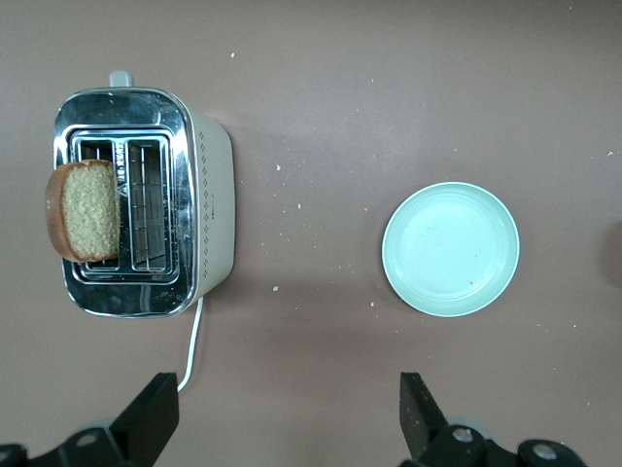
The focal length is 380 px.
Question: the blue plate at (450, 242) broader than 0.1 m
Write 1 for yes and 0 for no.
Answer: 1

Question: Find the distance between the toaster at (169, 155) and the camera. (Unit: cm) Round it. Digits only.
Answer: 39

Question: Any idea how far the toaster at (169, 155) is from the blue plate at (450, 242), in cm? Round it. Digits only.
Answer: 40

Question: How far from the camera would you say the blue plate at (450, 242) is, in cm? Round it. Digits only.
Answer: 56

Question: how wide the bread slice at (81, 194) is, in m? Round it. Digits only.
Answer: 0.08

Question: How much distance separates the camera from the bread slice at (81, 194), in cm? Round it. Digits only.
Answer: 37

